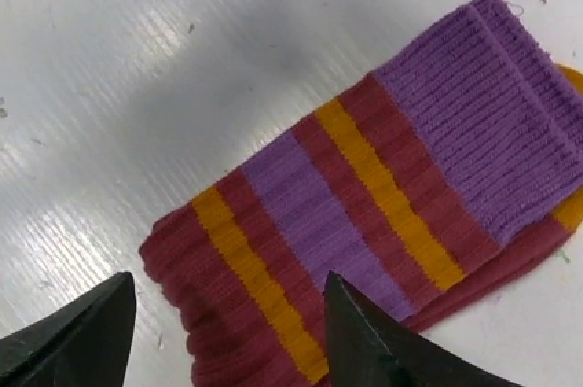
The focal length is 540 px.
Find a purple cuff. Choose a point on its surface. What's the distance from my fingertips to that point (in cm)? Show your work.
Where the fingertips would meet: pixel (227, 289), depth ≈ 14.9 cm
Purple cuff: pixel (494, 122), depth ≈ 18.3 cm
Ahead = object depth − fingertip depth = 18.3 − 14.9 = 3.4 cm
Right of the fingertips ≈ 9.0 cm
Down from the fingertips ≈ -5.2 cm
Straight-line distance = √(ahead² + right² + down²) = √(3.4² + 9.0² + (-5.2)²) = 10.9 cm
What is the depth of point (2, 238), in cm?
21.1
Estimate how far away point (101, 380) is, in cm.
11.6
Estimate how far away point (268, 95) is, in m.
0.215
